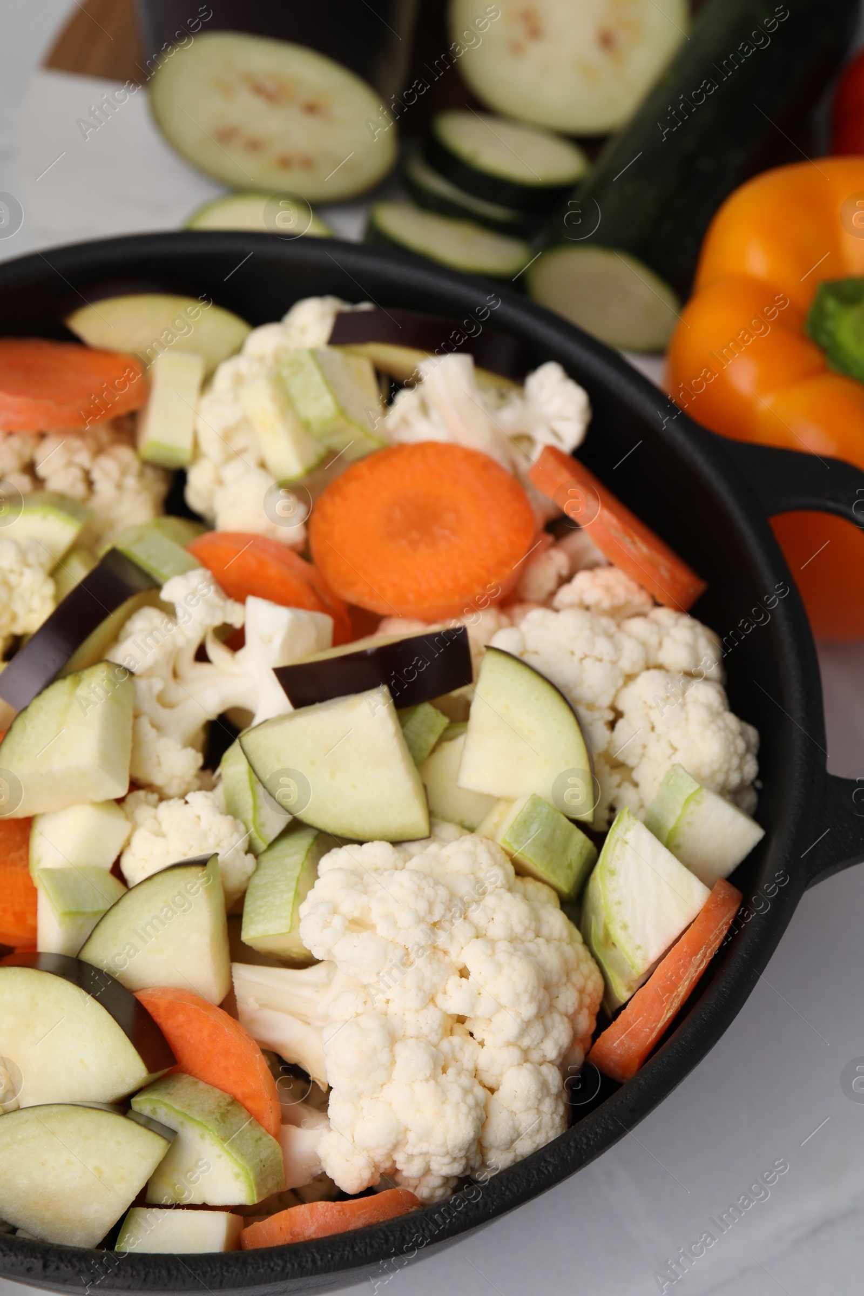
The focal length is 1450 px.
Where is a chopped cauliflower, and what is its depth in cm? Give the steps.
Position in the image: (440, 1008)
Opposite edges: (438, 824), (443, 1195)
Size in the image = sqrt((443 - 438)^2 + (1195 - 824)^2) = 371 px
Actual size: about 6.1 cm
Depth = focal length * actual size / size in the image = 1450 * 6.1 / 371 = 23.8 cm
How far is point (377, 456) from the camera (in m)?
0.293
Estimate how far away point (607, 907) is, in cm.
24.7
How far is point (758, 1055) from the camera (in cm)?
29.0
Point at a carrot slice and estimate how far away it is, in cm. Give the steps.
Position in the image: (421, 532)
Opposite edges: (310, 539), (535, 524)
Size in the image = sqrt((535 - 310)^2 + (539 - 524)^2) = 225 px
Actual size: about 4.5 cm
Depth = focal length * actual size / size in the image = 1450 * 4.5 / 225 = 29.0 cm
